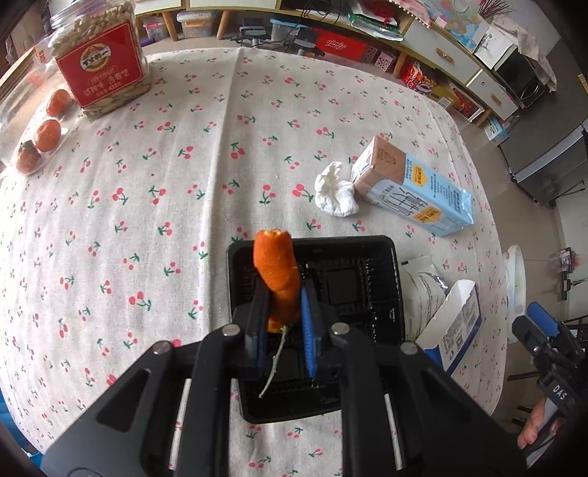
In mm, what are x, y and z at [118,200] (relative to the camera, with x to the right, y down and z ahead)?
(-133, -24, 145)

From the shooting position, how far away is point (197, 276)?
0.141 m

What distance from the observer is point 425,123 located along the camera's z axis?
25.5 centimetres

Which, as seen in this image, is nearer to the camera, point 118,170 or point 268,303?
point 268,303

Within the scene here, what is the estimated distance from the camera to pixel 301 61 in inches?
9.51

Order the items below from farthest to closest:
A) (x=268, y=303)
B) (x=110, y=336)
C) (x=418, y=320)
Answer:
(x=418, y=320)
(x=110, y=336)
(x=268, y=303)

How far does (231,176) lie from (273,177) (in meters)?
0.034

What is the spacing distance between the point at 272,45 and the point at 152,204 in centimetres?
96.5

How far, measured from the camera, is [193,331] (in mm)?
129

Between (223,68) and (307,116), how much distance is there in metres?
0.118

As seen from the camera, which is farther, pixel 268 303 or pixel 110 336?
pixel 110 336

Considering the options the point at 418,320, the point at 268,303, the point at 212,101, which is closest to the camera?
the point at 268,303

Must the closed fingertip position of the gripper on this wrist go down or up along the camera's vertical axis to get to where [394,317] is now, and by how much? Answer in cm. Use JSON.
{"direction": "down", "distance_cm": 2.6}

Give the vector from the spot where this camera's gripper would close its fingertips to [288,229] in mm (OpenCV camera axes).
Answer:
(3, -35, 39)

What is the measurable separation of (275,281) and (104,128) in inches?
9.15

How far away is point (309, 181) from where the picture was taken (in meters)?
0.185

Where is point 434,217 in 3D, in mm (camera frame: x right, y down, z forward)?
(132, -11, 167)

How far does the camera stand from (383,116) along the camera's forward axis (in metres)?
0.236

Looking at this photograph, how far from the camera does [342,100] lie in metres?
0.228

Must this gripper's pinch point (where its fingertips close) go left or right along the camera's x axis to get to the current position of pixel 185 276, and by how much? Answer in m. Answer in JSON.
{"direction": "left", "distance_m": 0.066}

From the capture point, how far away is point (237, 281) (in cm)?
12.4

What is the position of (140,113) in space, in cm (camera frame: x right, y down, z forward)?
(-14.6, -11.9, 17.2)

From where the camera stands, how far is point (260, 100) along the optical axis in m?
0.204

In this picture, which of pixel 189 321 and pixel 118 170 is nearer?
pixel 189 321

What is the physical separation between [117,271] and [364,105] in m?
0.304

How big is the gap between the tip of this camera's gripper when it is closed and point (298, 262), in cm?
3.1

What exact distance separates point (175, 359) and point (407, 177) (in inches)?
6.97
